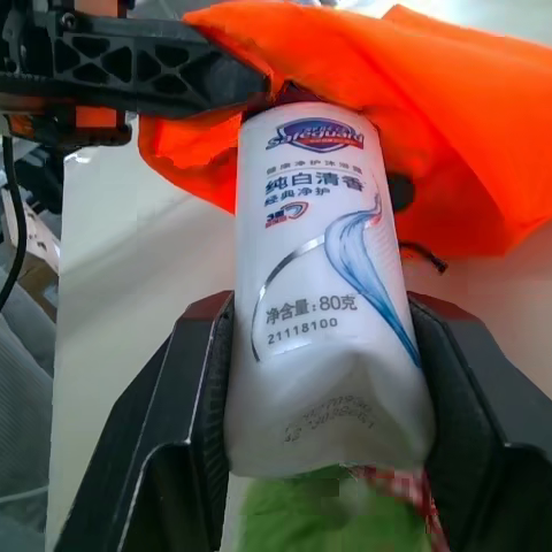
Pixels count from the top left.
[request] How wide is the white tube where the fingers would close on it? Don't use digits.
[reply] three centimetres
